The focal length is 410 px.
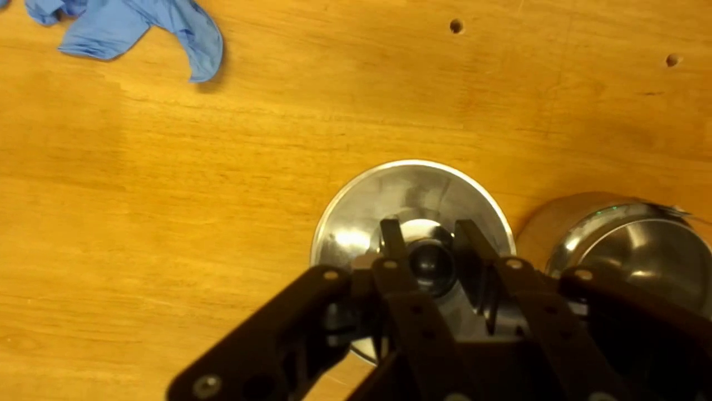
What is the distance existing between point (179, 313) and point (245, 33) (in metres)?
0.21

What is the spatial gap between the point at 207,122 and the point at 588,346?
27.1 cm

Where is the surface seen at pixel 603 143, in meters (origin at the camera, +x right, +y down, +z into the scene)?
(0.183, -0.044, 0.304)

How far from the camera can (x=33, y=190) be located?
0.29m

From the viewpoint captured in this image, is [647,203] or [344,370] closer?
[647,203]

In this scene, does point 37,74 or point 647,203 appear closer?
point 647,203

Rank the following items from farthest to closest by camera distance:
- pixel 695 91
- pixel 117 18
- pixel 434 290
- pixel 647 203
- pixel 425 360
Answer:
pixel 695 91, pixel 117 18, pixel 647 203, pixel 434 290, pixel 425 360

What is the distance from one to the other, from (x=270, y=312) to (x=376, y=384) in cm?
3.3

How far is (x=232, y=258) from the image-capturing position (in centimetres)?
30.7

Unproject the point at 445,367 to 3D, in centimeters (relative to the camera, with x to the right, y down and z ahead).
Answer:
(1.6, 3.1, 7.6)

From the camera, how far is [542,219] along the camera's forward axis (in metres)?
0.29

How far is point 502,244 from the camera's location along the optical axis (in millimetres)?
186

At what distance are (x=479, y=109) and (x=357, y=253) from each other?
169 mm

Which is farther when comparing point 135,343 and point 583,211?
point 135,343

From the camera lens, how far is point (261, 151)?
0.29m

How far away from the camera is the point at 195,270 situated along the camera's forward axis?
0.31m

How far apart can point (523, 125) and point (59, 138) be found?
1.087ft

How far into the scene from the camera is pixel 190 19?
0.877 feet

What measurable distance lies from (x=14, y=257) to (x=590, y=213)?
40.0 centimetres

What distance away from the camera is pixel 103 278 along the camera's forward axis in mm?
305

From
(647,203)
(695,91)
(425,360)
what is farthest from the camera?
(695,91)

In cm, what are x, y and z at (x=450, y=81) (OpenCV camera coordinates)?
(6.6, -8.6, 29.1)

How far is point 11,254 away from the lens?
0.30m
